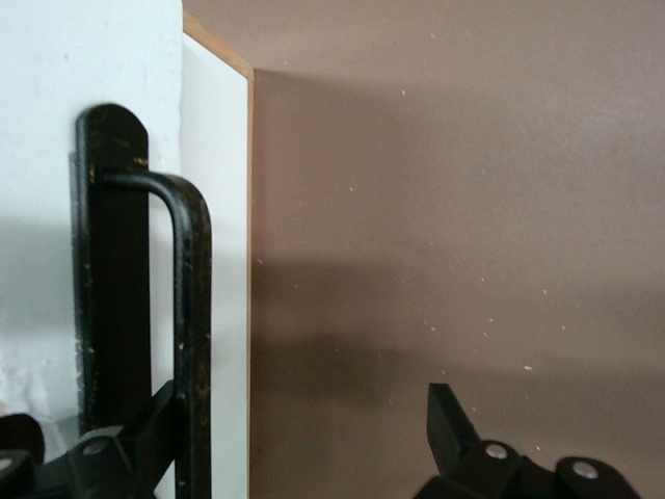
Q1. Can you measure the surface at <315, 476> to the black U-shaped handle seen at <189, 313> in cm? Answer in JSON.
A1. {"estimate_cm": 22.4}

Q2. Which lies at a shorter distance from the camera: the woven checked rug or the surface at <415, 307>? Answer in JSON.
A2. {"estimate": null}

